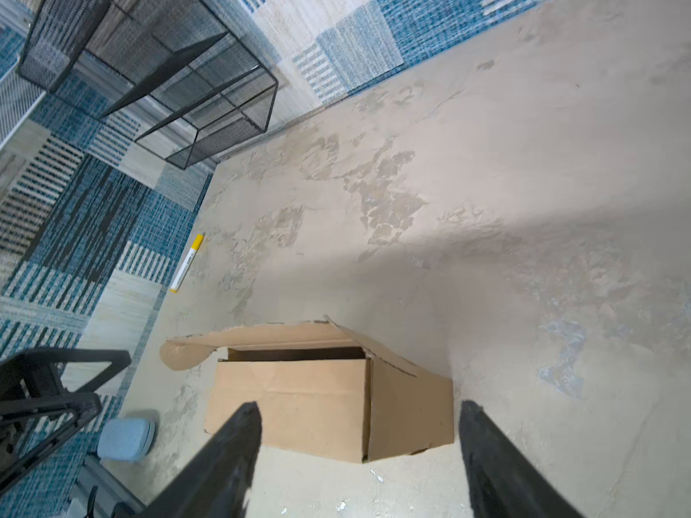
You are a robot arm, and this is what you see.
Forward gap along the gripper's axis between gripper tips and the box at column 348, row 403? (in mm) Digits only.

53

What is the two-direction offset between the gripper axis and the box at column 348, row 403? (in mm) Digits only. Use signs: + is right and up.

(-6, -59)

